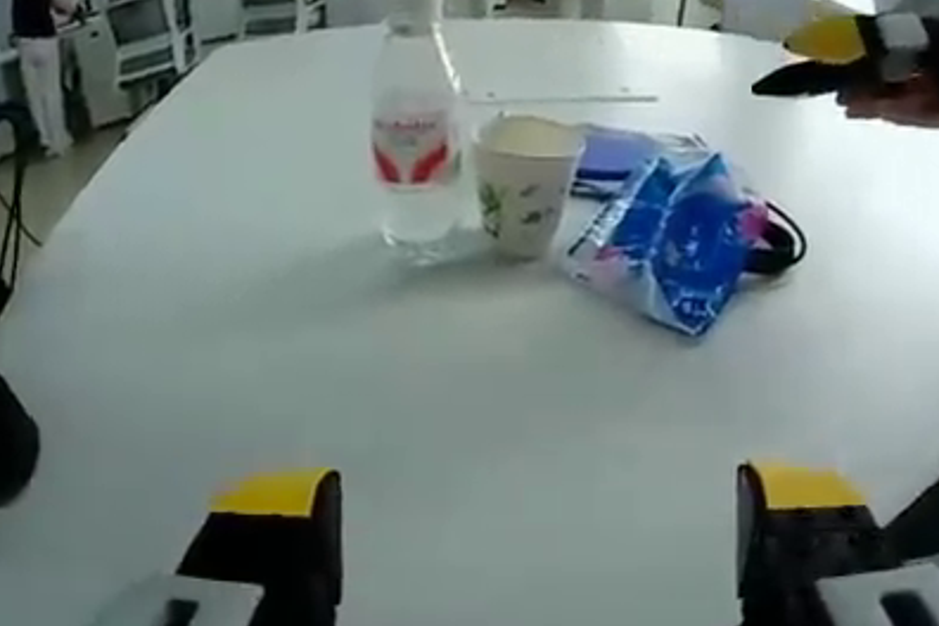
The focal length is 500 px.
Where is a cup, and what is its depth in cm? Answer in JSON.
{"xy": [527, 157], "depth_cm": 29.2}
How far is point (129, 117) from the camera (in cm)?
231.6
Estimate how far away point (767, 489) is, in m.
0.089
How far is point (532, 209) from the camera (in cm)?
31.7
